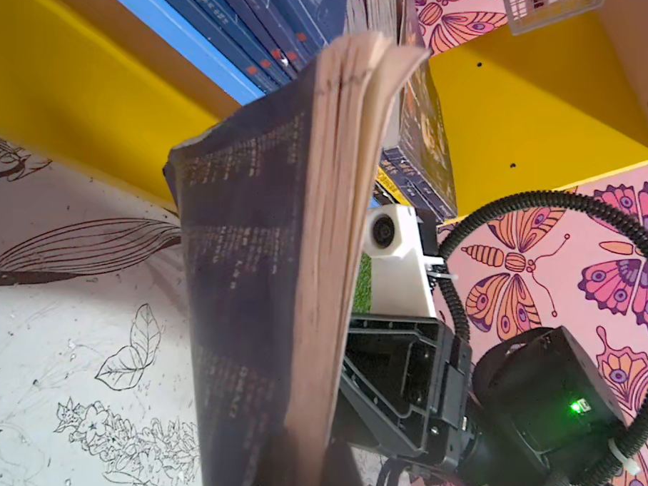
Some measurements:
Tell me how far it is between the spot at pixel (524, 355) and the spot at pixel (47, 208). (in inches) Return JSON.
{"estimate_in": 12.3}
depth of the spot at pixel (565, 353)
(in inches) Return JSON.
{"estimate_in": 11.8}
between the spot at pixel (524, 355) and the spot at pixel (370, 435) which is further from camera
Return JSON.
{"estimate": "spot at pixel (524, 355)"}
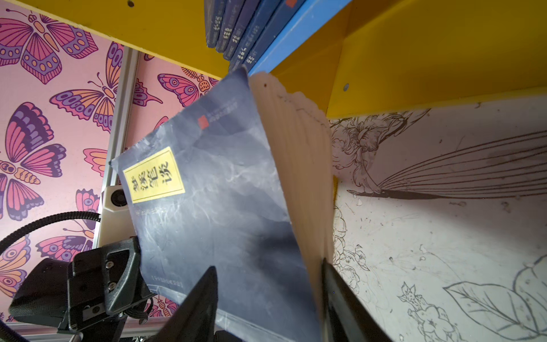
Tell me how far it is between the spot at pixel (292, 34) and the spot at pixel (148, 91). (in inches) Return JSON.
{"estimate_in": 22.2}
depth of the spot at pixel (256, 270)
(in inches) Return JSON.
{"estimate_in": 4.4}
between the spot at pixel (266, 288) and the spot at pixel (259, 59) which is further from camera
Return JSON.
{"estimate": "spot at pixel (259, 59)"}
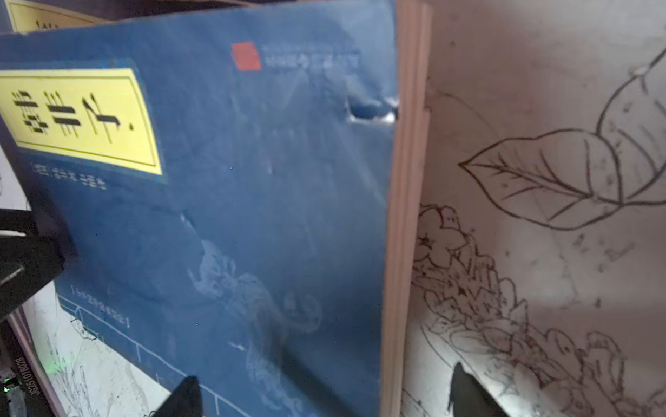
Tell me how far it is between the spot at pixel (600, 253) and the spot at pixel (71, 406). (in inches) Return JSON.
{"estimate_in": 14.3}
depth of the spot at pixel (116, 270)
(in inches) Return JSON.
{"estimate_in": 5.8}
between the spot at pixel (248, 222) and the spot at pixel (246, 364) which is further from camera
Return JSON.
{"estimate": "spot at pixel (246, 364)"}
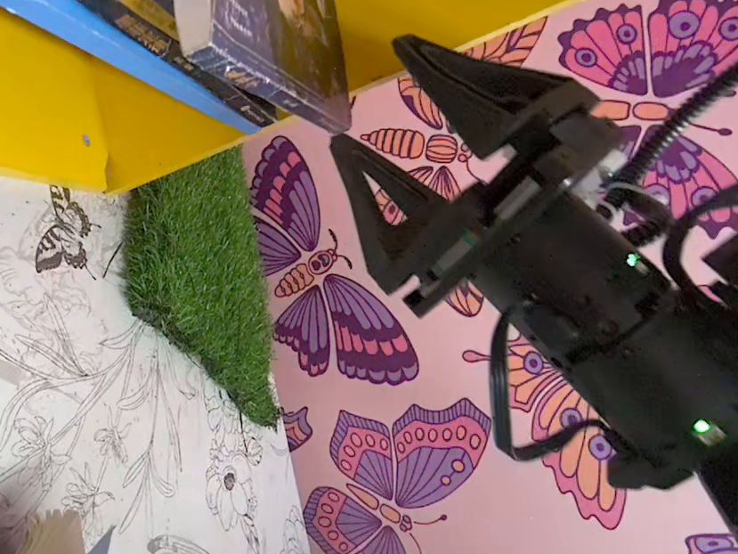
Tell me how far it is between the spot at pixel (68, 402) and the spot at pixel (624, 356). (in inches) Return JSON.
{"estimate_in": 11.7}
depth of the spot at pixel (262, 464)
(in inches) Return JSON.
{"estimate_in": 24.9}
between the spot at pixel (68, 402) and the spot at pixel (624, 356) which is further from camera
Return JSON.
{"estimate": "spot at pixel (68, 402)"}
